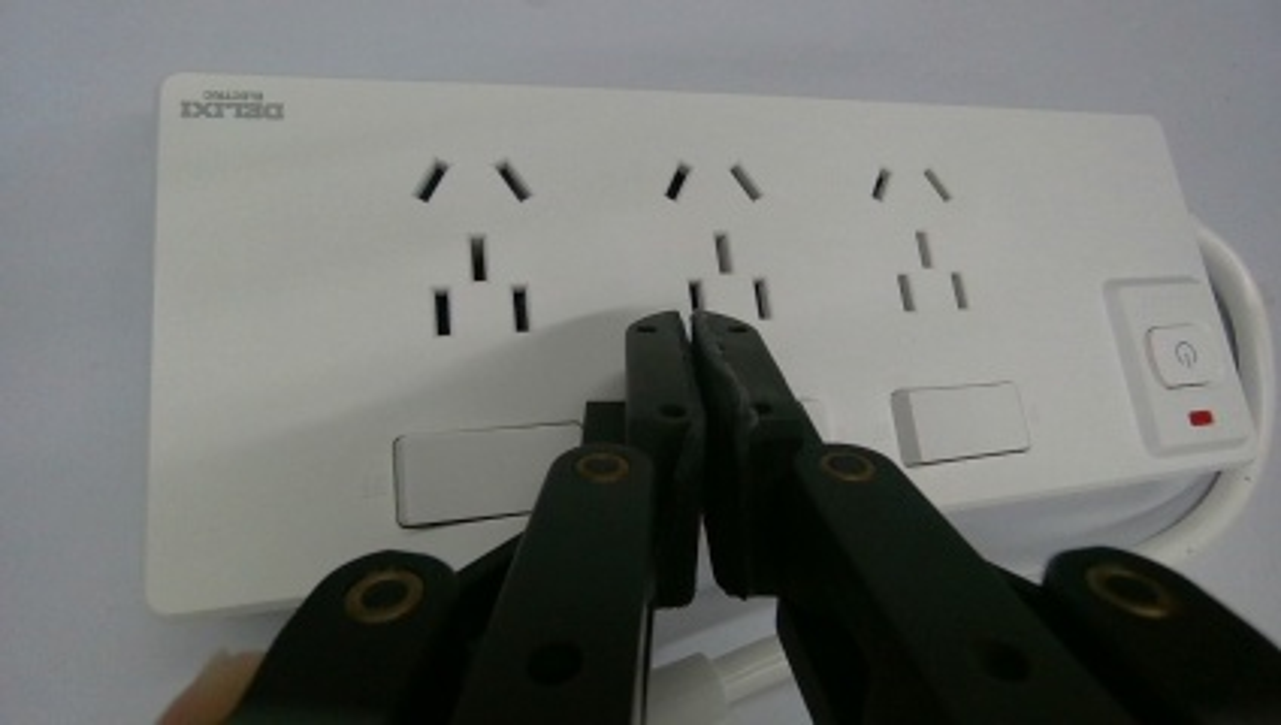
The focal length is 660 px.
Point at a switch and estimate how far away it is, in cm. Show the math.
Pixel: (962, 421)
Opposite edges: (956, 387), (965, 458)
Apparent size = √((965 - 956)² + (458 - 387)²) = 72 px
Actual size ≈ 1.4 cm
Depth = focal length · actual size / apparent size = 660 · 1.4 / 72 = 12.8 cm
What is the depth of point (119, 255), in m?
0.12
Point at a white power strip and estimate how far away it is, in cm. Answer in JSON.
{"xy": [424, 237], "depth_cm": 10.6}
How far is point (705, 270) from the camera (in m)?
0.12
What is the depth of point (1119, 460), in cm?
13.2
